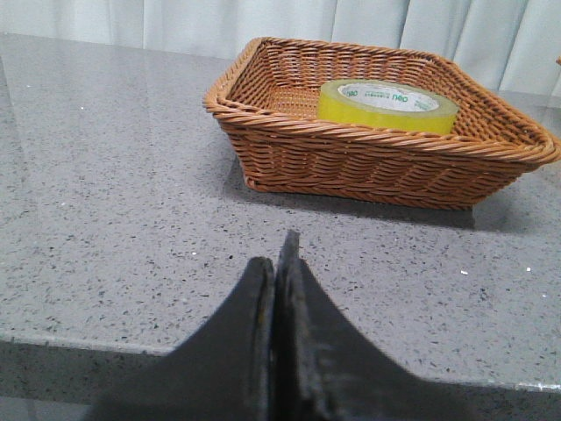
Does point (514, 255) lie beyond 70 cm of the camera?
Answer:
no
Does point (543, 274) lie beyond 34 cm of the camera?
Answer:
no
Does point (255, 164) lie beyond 20 cm of the camera?
Answer:
yes
Does point (329, 75) lie beyond 82 cm of the camera?
Answer:
no
